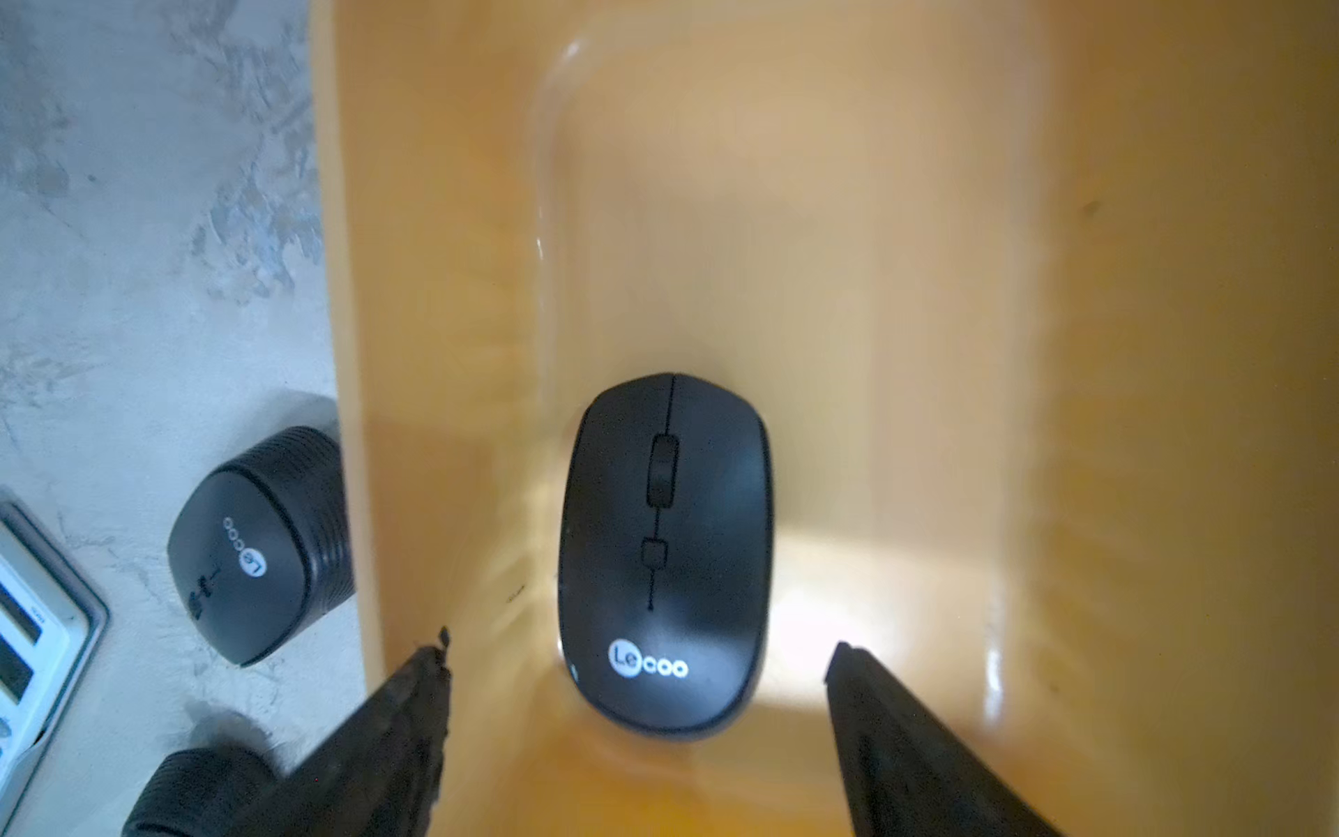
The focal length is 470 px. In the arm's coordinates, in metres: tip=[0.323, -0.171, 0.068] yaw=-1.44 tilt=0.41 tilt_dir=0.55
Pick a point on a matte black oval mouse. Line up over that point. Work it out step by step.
Matte black oval mouse: pixel (662, 552)
Spot straight below the gripper: (667, 610)
Offset right in the picture ≈ -0.001 m
Offset up in the picture ≈ 0.013 m
Picture right, in the arm's axes = (cos(yaw), sin(yaw)) = (cos(-1.44), sin(-1.44)) = (0.130, -0.991)
Picture up, in the arm's axes = (-sin(yaw), cos(yaw)) = (0.991, 0.130)
Move = offset right × picture right + offset up × picture up = -0.001 × (0.130, -0.991) + 0.013 × (0.991, 0.130) = (0.013, 0.003) m
Goal = tip + move = (0.323, -0.171) + (0.013, 0.003) = (0.336, -0.168) m
Length of the move = √(0.013² + 0.003²) = 0.013 m
Lined up to begin with (within 0.02 m)? 0.013 < 0.02, so yes
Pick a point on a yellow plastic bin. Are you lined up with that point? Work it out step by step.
Yellow plastic bin: pixel (943, 290)
Spot straight below the gripper: (667, 610)
Offset right in the picture ≈ 0.068 m
Offset up in the picture ≈ 0.075 m
Picture right, in the arm's axes = (cos(yaw), sin(yaw)) = (cos(-1.44), sin(-1.44)) = (0.130, -0.991)
Picture up, in the arm's axes = (-sin(yaw), cos(yaw)) = (0.991, 0.130)
Move = offset right × picture right + offset up × picture up = 0.068 × (0.130, -0.991) + 0.075 × (0.991, 0.130) = (0.083, -0.058) m
Goal = tip + move = (0.323, -0.171) + (0.083, -0.058) = (0.406, -0.229) m
Length of the move = √(0.083² + (-0.058)²) = 0.101 m
Lined up (within 0.02 m)? 0.101 ≥ 0.02, so no
